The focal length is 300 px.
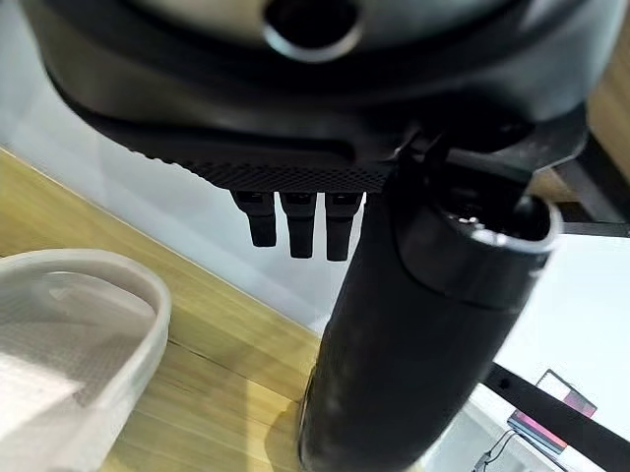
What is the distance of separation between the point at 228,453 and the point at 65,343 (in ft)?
0.457

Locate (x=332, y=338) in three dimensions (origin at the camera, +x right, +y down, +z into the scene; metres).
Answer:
(0.001, 0.024, 0.078)

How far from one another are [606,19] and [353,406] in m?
0.087

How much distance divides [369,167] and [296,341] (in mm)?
293

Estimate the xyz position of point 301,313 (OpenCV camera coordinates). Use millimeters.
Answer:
(-36, 86, 388)

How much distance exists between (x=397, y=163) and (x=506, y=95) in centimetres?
2.2

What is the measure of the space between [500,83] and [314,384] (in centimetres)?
8.6

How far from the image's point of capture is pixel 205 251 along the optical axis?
33.8 centimetres

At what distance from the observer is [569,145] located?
2.16 inches

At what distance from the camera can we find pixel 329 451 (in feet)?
0.288

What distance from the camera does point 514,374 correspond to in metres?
0.276

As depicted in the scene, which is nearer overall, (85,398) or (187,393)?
(85,398)

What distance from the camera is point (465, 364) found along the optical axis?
2.51 inches

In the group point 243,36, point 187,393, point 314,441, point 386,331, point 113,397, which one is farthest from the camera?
point 187,393

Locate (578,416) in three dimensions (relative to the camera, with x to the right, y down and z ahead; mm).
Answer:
(183, 125, 218)

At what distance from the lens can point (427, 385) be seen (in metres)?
0.068

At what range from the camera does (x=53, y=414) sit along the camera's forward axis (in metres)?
0.159

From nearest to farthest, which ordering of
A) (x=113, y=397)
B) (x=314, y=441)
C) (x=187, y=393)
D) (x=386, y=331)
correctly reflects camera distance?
(x=386, y=331)
(x=314, y=441)
(x=113, y=397)
(x=187, y=393)

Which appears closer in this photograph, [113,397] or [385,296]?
[385,296]

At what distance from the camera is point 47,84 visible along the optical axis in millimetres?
269

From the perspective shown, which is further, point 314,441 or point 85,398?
point 85,398

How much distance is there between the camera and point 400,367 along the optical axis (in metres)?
0.066

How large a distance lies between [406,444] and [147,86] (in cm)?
9.8
